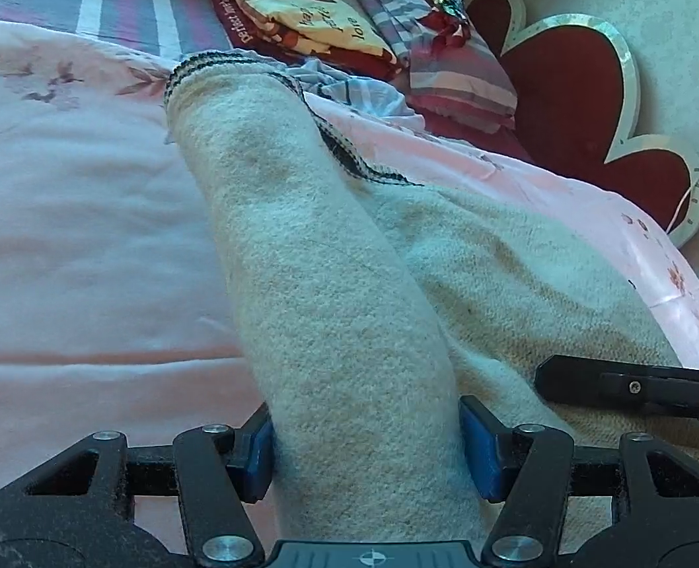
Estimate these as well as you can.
the spot at pixel (552, 31) depth value (m): 1.591
the spot at pixel (20, 45) depth value (m): 0.255
the spot at pixel (63, 350) depth value (m): 0.165
the spot at pixel (315, 225) depth value (m): 0.143
